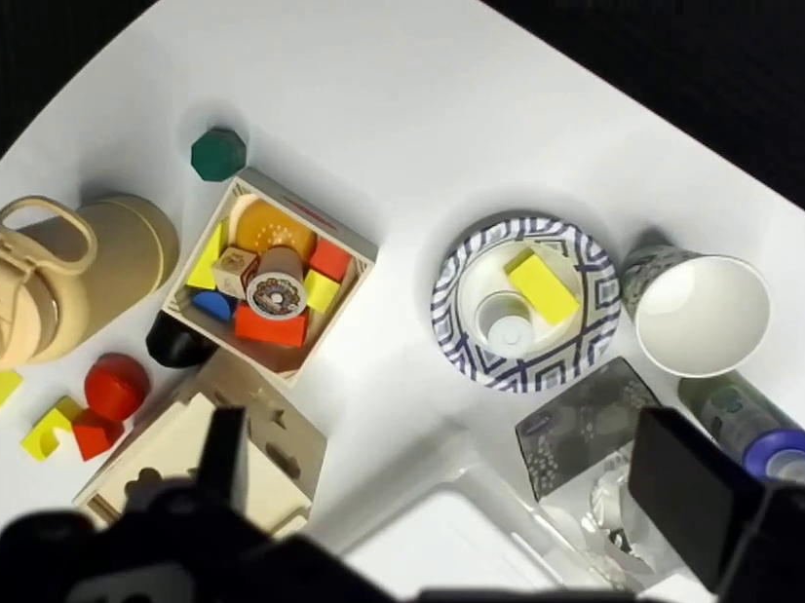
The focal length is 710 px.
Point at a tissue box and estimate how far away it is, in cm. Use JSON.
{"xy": [581, 427], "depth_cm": 59.3}
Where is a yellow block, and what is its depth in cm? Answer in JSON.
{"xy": [543, 287], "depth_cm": 58.0}
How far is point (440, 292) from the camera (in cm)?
59.0
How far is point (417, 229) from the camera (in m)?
0.609
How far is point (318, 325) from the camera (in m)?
0.623
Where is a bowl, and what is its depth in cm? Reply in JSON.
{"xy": [452, 301], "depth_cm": 61.0}
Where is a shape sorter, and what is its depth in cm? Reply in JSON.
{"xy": [174, 447], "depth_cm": 53.9}
